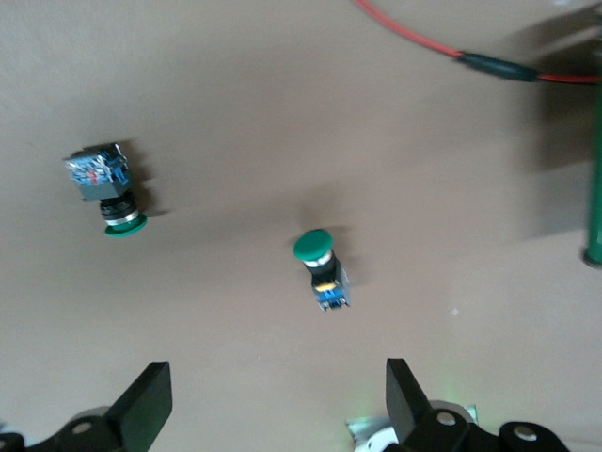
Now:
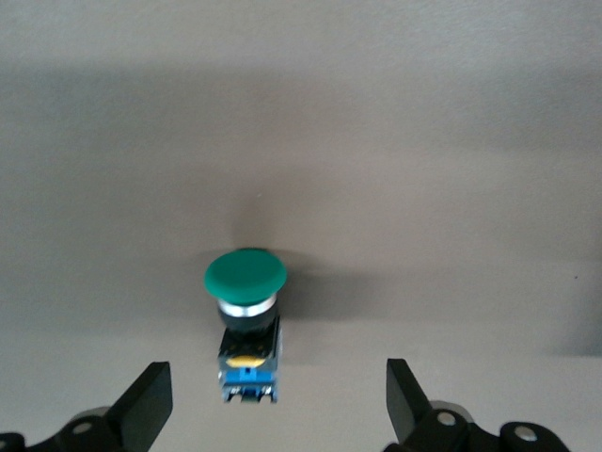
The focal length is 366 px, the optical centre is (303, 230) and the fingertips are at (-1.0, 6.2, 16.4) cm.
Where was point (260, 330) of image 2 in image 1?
[328, 270]
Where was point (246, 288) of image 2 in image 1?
[315, 252]
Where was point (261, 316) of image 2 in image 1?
[327, 263]
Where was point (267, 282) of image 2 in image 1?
[324, 246]
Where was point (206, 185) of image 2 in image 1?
[279, 206]
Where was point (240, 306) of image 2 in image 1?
[314, 261]
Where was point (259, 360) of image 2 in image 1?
[332, 285]
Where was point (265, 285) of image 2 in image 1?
[324, 248]
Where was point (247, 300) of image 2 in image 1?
[317, 257]
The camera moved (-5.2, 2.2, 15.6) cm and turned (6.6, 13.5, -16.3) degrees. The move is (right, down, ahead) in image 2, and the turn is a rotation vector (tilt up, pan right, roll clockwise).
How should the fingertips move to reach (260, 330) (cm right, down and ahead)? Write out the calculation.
In image 1: (328, 270)
Lens distortion: small
With the camera's turn undone = (328, 270) rotated by (-6.6, -13.5, 16.3) degrees = (223, 307)
Shift in x = 223 - 260 = -37 px
Pixels from centre = 223 - 303 = -80 px
Depth = (focal length · move right - pixels from centre · move ahead) / shift = (366 · (-5.2) - (-80) · 15.6) / (-37) = (-1903.2 - (-1248)) / (-37) = -655.2 / (-37) = 17.7 cm
Right of the camera = (x - centre x) · depth / focal length = (260 - 303) · 17.7 / 366 = -2.1 cm
Down from the camera = (y - centre y) · depth / focal length = (330 - 230) · 17.7 / 366 = 4.8 cm
From the fingertips = (right, down, depth) - fingertips = (-2.1, 4.8, 17.7) - (-1.0, 6.2, 16.4) = (-1.1, -1.4, 1.3) cm
Would closing now pinch that exact spot? maybe
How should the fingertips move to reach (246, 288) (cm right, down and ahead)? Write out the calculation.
In image 1: (315, 252)
Lens distortion: small
With the camera's turn undone = (315, 252) rotated by (-6.6, -13.5, 16.3) degrees = (215, 285)
Shift in x = 215 - 246 = -31 px
Pixels from centre = 215 - 303 = -88 px
Depth = (focal length · move right - pixels from centre · move ahead) / shift = (366 · (-5.2) - (-88) · 15.6) / (-31) = (-1903.2 - (-1372.8)) / (-31) = -530.4 / (-31) = 17.1 cm
Right of the camera = (x - centre x) · depth / focal length = (246 - 303) · 17.1 / 366 = -2.7 cm
Down from the camera = (y - centre y) · depth / focal length = (288 - 230) · 17.1 / 366 = 2.7 cm
From the fingertips = (right, down, depth) - fingertips = (-2.7, 2.7, 17.1) - (-1.0, 6.2, 16.4) = (-1.7, -3.5, 0.7) cm
Would closing now pinch that exact spot? no
